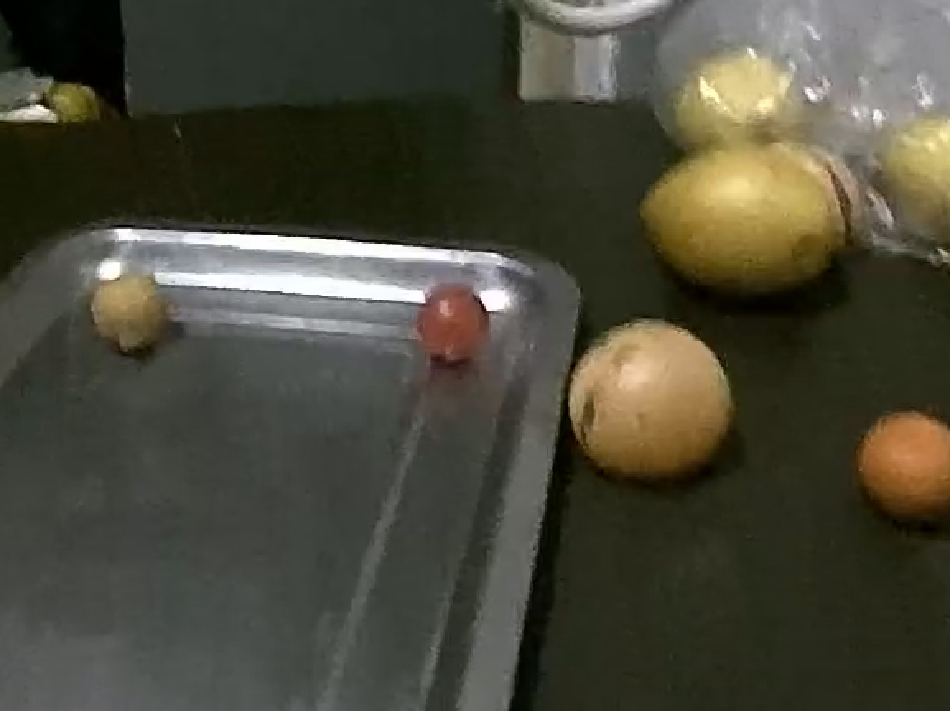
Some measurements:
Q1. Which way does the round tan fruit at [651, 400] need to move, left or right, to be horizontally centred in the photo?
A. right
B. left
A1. B

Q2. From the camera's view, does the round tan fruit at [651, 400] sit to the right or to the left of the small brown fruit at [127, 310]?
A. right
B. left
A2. A

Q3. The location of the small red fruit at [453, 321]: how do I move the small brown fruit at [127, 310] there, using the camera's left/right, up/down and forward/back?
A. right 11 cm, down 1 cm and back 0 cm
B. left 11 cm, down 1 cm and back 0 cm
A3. A

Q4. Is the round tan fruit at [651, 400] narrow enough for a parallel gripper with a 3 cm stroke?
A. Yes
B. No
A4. B

